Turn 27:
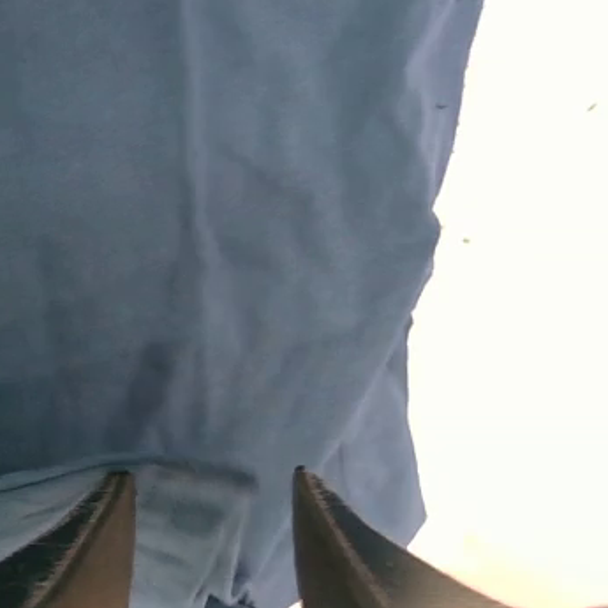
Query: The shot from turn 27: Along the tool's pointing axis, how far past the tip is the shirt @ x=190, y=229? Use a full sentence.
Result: For the fingertips to be even with the shirt @ x=190, y=229, the arm must advance 7.3 cm.
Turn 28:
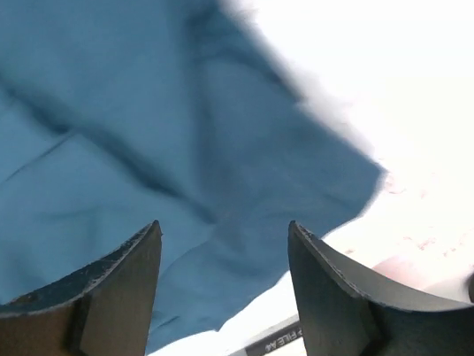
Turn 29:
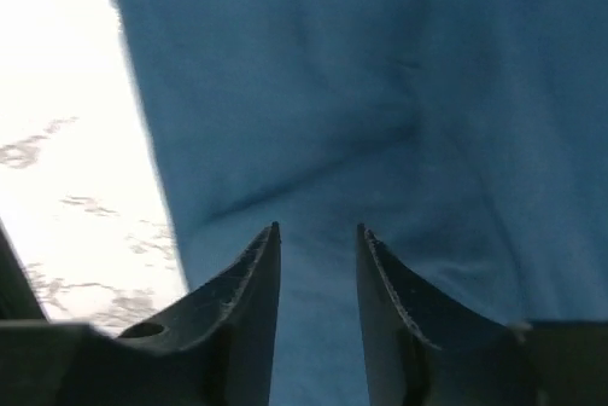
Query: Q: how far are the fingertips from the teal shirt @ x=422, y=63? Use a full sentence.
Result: The distance separating the teal shirt @ x=422, y=63 from the fingertips is 7.2 cm.
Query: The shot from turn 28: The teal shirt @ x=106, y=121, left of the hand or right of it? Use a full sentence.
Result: Horizontally, the teal shirt @ x=106, y=121 is offset from the gripper to the left.
